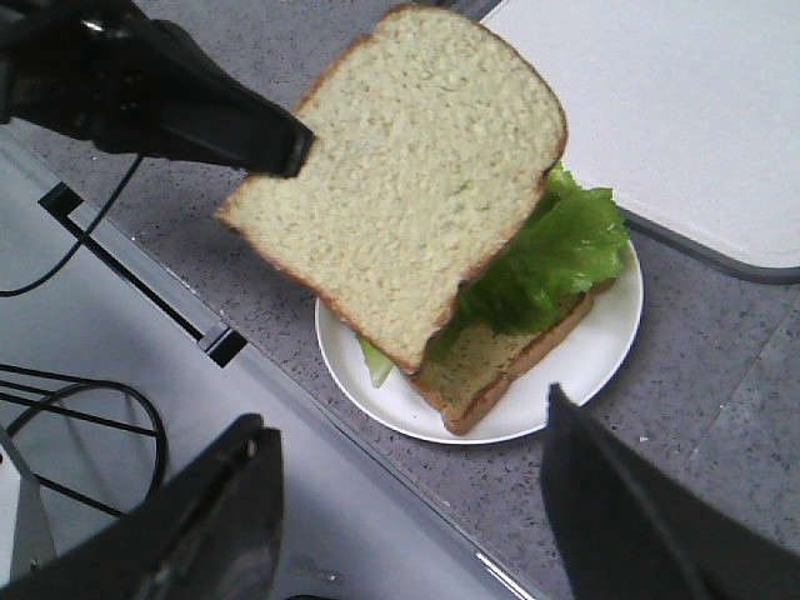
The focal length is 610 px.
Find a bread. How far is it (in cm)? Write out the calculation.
Position in the image: (440, 130)
Edges: (316, 293), (503, 43)
Size in the image = √((503 − 316)² + (293 − 43)²) = 312 px
Actual size ≈ 13.1 cm
Depth = focal length × actual size / size in the image = 610 × 13.1 / 312 = 25.6 cm
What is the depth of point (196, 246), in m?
0.448
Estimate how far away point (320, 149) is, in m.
0.262
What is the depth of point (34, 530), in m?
0.525
